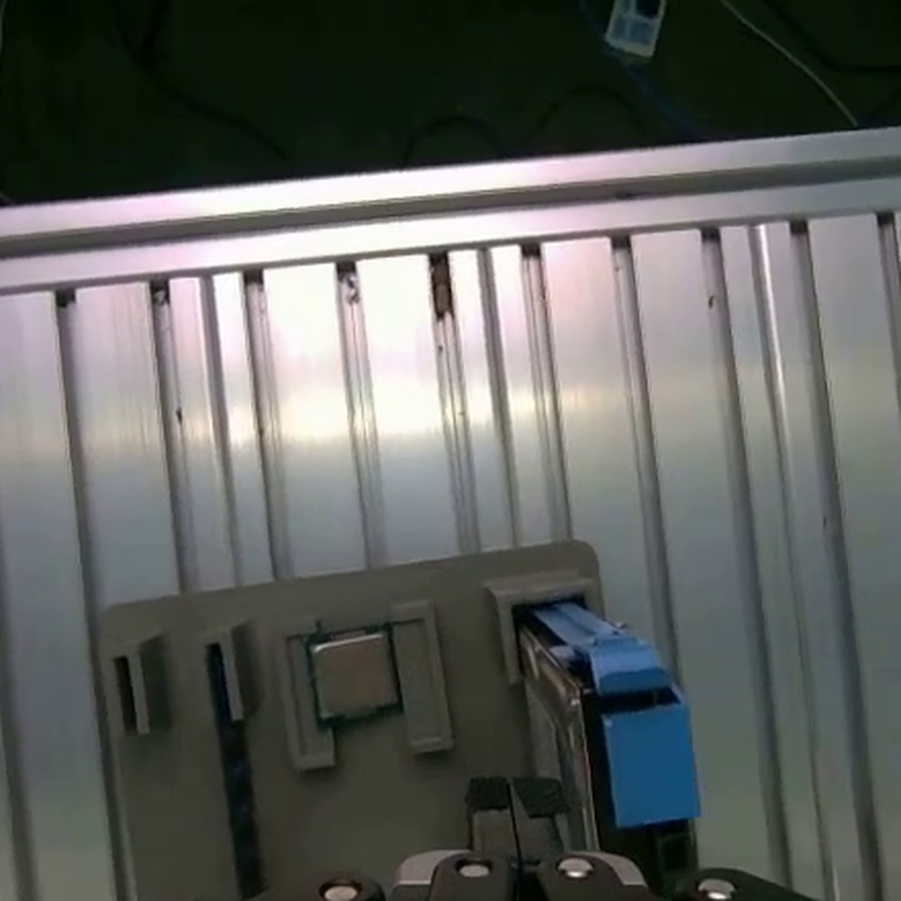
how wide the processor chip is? approximately 3.2 centimeters
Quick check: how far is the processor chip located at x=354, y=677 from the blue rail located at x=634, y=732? approximately 16.2 centimeters
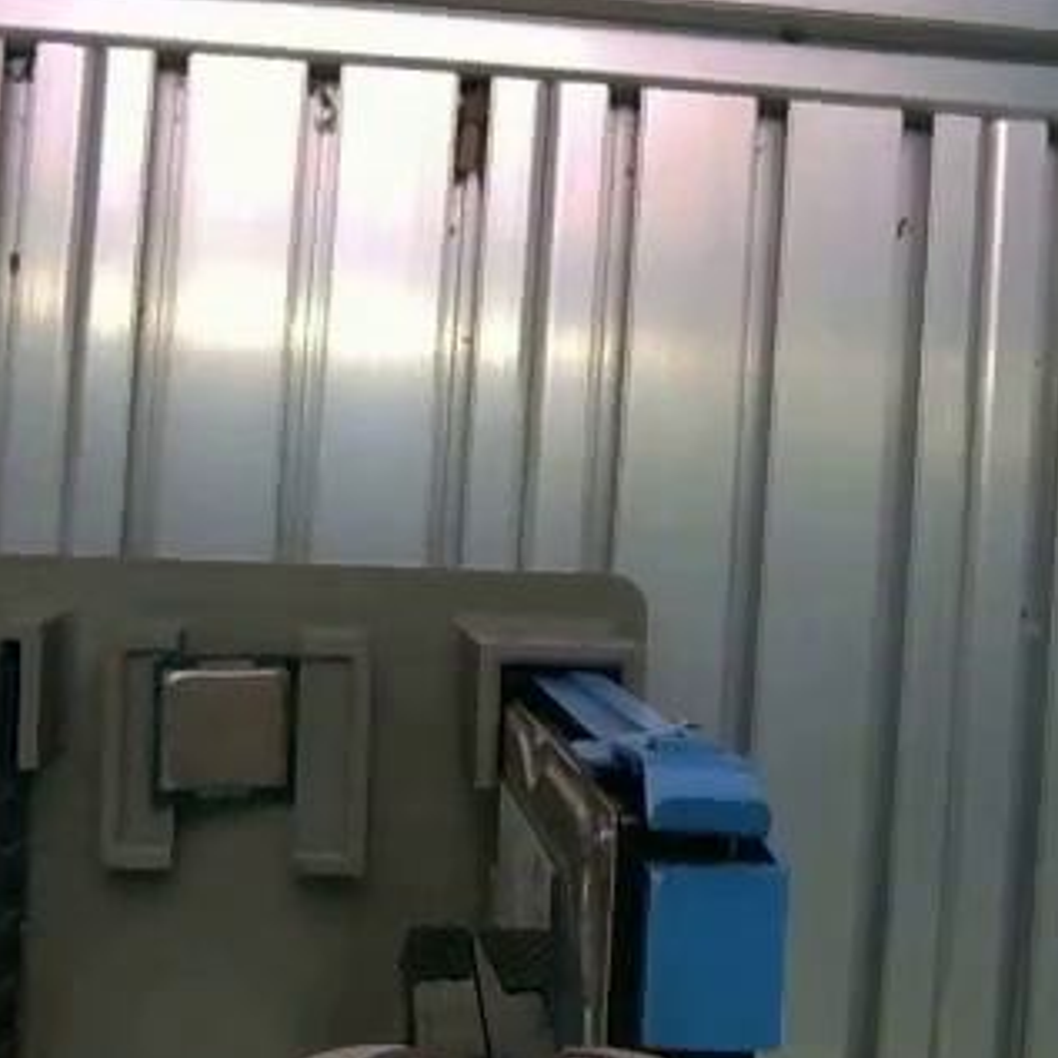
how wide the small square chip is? approximately 3.1 centimeters
